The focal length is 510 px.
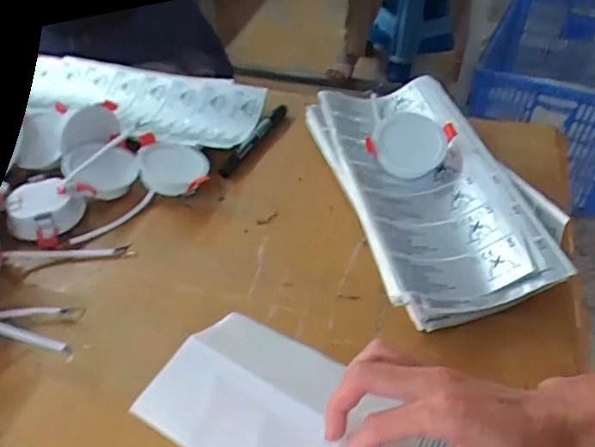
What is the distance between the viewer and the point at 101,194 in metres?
0.53

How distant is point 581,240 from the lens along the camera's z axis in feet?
4.96

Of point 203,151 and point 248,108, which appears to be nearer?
point 203,151

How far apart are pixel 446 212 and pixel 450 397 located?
0.23m

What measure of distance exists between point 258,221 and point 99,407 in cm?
22.2

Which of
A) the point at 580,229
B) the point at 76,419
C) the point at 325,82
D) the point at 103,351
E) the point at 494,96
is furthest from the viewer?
the point at 325,82

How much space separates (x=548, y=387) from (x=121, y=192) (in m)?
0.43

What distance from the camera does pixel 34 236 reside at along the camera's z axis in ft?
1.63

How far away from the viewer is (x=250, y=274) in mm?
467

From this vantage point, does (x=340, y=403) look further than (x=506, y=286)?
No

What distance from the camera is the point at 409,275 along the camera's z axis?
1.369 ft

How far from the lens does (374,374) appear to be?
0.31m

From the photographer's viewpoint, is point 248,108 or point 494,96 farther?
point 494,96

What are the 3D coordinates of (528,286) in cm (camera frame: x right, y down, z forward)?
(18.5, 5.1, 40.6)

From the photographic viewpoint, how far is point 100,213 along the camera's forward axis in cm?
52.9

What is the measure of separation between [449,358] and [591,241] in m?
1.35

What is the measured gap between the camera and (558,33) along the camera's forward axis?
182.7 centimetres

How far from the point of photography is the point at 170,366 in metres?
0.36

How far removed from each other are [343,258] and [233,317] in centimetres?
12.2

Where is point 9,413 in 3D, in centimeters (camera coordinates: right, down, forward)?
(-21.4, 14.1, 37.8)

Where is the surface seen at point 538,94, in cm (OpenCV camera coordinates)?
(67.4, -36.1, 141.9)

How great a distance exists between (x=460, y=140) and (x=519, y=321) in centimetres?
18.7

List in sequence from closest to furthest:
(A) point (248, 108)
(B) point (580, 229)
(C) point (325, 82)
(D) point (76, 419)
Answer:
(D) point (76, 419) < (A) point (248, 108) < (B) point (580, 229) < (C) point (325, 82)
